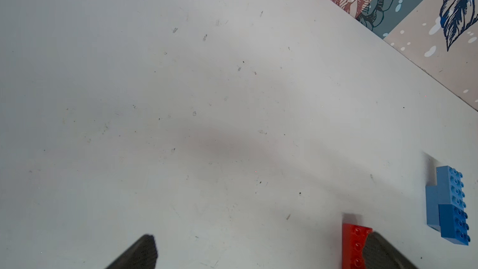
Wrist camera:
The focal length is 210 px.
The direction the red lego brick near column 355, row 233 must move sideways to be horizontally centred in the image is left.
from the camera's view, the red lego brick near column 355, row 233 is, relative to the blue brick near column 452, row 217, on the left.
